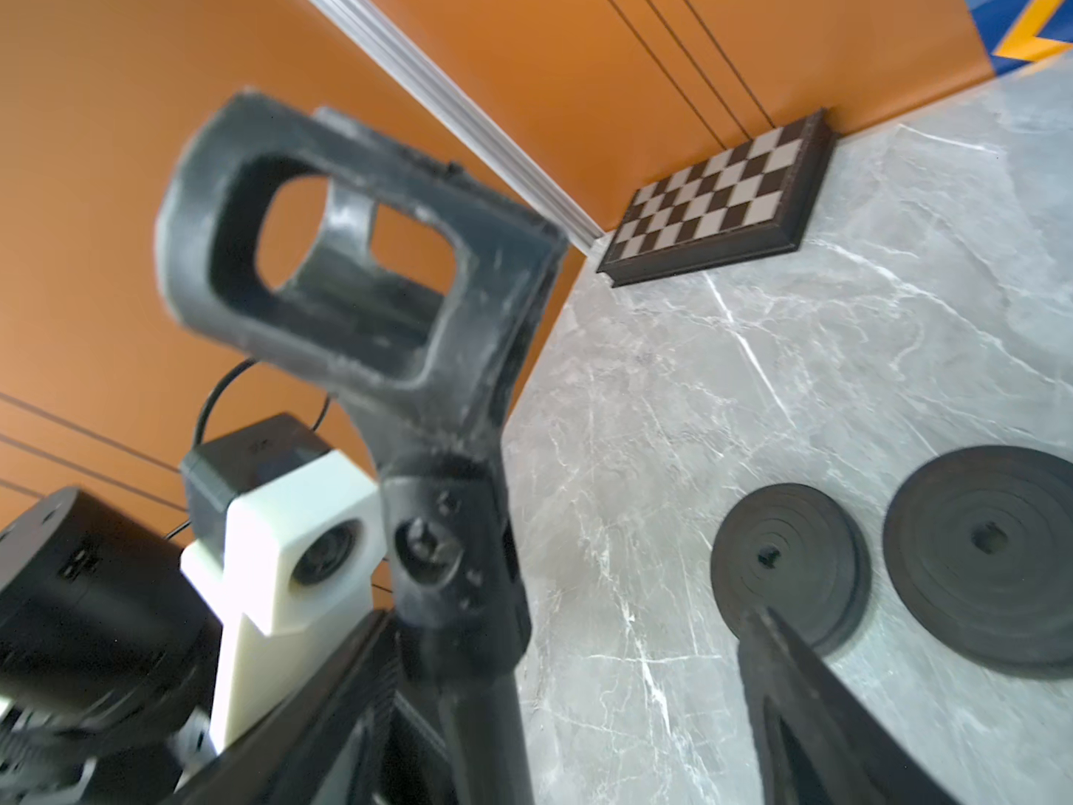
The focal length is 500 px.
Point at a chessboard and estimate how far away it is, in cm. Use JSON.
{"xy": [727, 212], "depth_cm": 57.5}
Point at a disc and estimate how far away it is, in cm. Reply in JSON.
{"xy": [1017, 554], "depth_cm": 25.0}
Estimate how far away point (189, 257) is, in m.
0.07
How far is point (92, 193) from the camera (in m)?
0.57
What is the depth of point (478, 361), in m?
0.07
